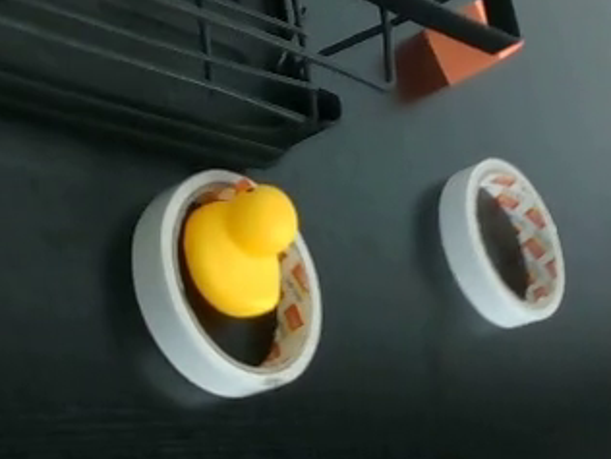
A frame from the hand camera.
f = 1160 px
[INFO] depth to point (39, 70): 45.4cm
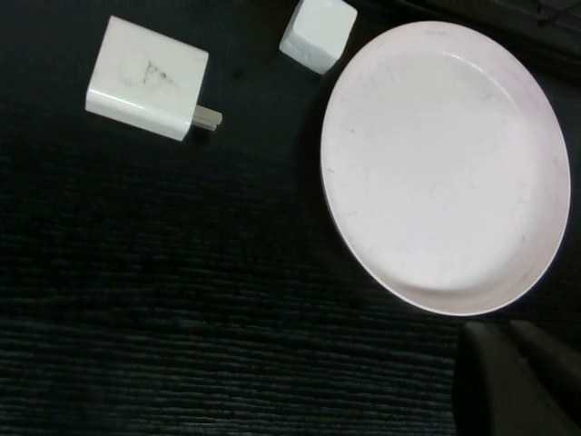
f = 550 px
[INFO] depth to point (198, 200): 31.5cm
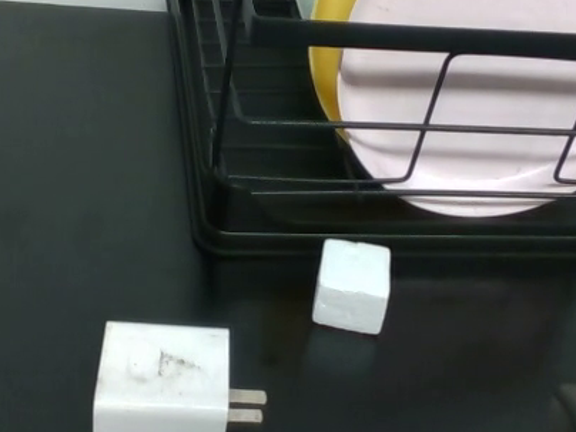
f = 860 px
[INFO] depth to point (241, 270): 44.8cm
